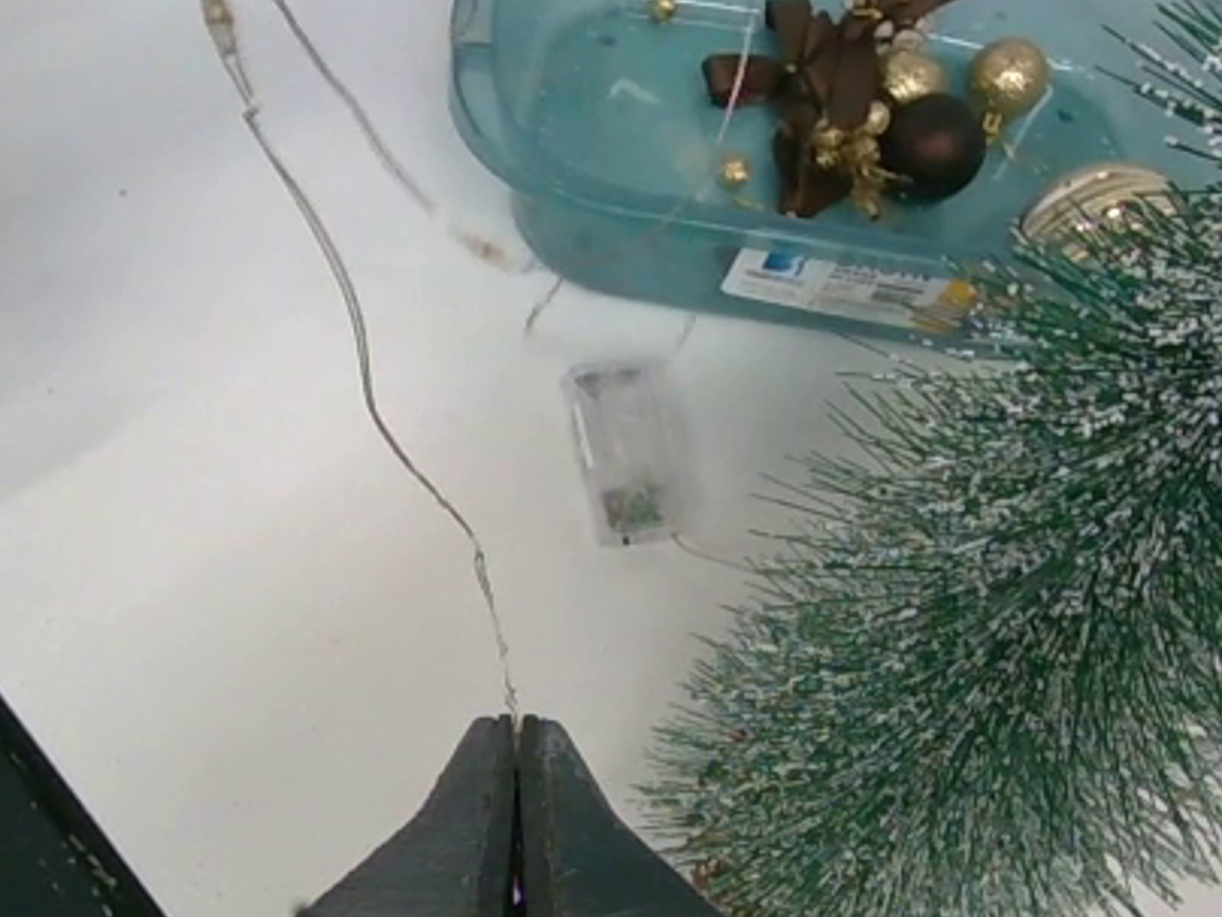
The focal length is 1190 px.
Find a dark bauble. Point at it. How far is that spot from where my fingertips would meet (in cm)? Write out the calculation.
Where the fingertips would meet: at (518, 747), depth ≈ 14.9 cm
Dark bauble: at (933, 143), depth ≈ 52.5 cm
Ahead = object depth - fingertip depth = 52.5 - 14.9 = 37.6 cm
Right of the fingertips ≈ 18.2 cm
Down from the fingertips ≈ -22.6 cm
Total distance = √(ahead² + right² + down²) = √(37.6² + 18.2² + (-22.6)²) = 47.5 cm
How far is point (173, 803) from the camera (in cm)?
41.5
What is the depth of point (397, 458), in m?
0.478
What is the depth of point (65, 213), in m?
0.512
